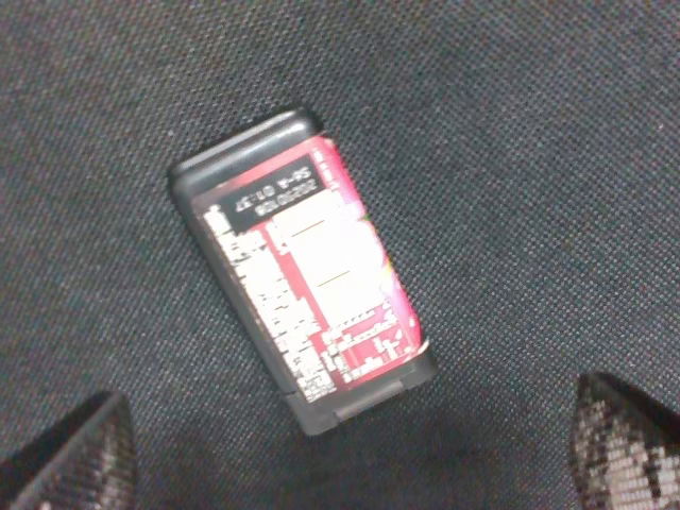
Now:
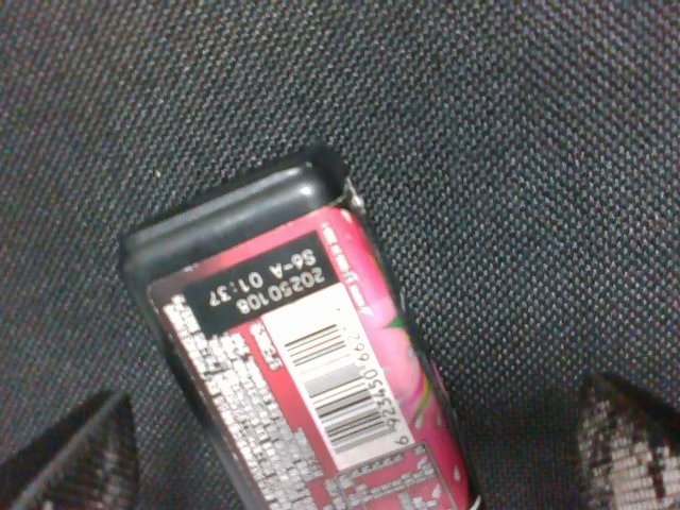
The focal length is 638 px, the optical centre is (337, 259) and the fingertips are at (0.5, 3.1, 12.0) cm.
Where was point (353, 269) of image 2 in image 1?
[335, 179]
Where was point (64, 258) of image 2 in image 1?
[94, 206]
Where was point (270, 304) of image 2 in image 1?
[279, 207]
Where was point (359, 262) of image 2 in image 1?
[339, 174]
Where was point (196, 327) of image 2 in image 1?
[227, 228]
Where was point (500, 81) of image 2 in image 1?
[425, 50]
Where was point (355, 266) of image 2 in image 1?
[336, 177]
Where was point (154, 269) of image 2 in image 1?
[197, 187]
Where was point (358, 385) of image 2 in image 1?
[341, 263]
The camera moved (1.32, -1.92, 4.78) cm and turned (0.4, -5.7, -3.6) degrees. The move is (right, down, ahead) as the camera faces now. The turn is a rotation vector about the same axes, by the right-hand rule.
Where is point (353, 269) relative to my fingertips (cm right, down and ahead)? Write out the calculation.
Match in image 1: (335, 179)
Lens distortion: small
With the camera's turn undone = (335, 179) rotated by (-0.4, 5.7, 3.6) degrees = (404, 185)
Parallax in y = 185 - 269 = -84 px
Pixels from centre = 185 - 259 = -74 px
Depth = (focal length * move down - pixels from centre * move ahead) / parallax = (638 * (-1.92) - (-74) * 4.78) / (-84) = (-1224.96 - (-353.72)) / (-84) = -871.24 / (-84) = 10.4 cm
Right of the camera = (x - centre x) * depth / focal length = (353 - 337) * 10.4 / 638 = 0.3 cm
Down from the camera = (y - centre y) * depth / focal length = (269 - 259) * 10.4 / 638 = 0.2 cm
From the fingertips = (right, down, depth) - fingertips = (0.3, 0.2, 10.4) - (0.5, 3.1, 12.0) = (-0.2, -2.9, -1.6) cm
Would closing now pinch that exact spot? no
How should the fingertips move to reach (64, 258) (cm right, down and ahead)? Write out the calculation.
Match in image 1: (94, 206)
Lens distortion: small
With the camera's turn undone = (94, 206) rotated by (-0.4, 5.7, 3.6) degrees = (168, 199)
Parallax in x = 168 - 64 = 104 px
Pixels from centre = 168 - 337 = -169 px
Depth = (focal length * move right - pixels from centre * move ahead) / parallax = (638 * 1.32 - (-169) * 4.78) / 104 = (842.16 - (-807.82)) / 104 = 1649.98 / 104 = 15.9 cm
Right of the camera = (x - centre x) * depth / focal length = (64 - 337) * 15.9 / 638 = -6.8 cm
Down from the camera = (y - centre y) * depth / focal length = (258 - 259) * 15.9 / 638 = 0.0 cm
From the fingertips = (right, down, depth) - fingertips = (-6.8, 0.0, 15.9) - (0.5, 3.1, 12.0) = (-7.3, -3.1, 3.9) cm
Would closing now pinch that exact spot? no
